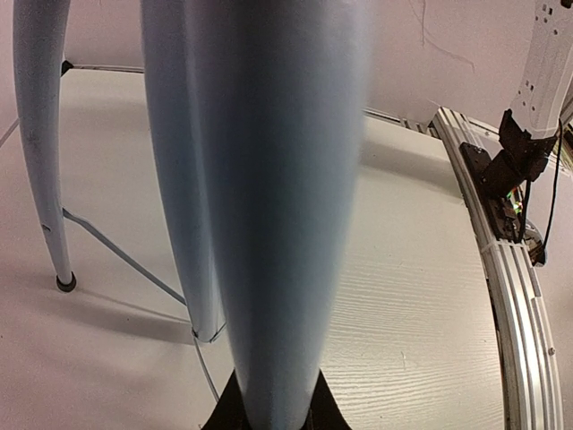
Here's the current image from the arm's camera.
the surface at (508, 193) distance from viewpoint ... 15.5 inches
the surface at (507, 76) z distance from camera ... 17.4 inches
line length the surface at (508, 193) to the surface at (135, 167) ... 21.5 inches
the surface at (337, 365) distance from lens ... 9.9 inches
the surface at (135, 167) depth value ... 13.2 inches
